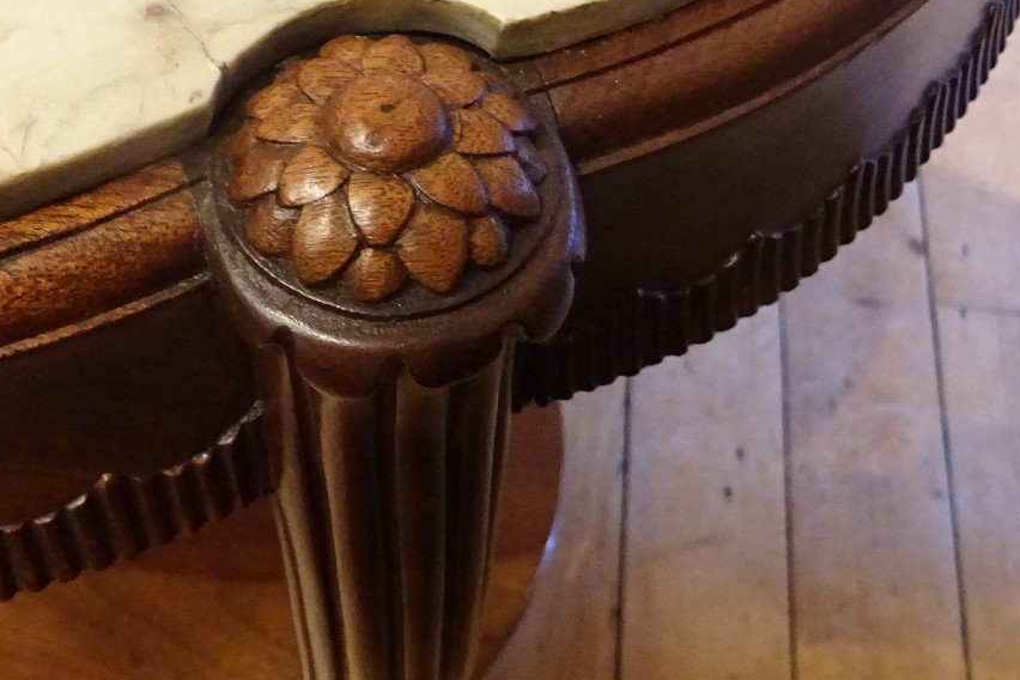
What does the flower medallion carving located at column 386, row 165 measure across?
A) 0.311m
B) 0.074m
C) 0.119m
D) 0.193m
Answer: B) 0.074m
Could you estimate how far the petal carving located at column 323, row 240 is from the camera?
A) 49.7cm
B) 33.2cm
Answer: A) 49.7cm
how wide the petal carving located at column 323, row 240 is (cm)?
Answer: 1.5cm
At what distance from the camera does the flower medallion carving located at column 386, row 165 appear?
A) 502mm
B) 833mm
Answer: A) 502mm
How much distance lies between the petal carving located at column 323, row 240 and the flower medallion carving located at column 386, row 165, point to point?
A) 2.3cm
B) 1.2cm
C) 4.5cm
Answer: A) 2.3cm
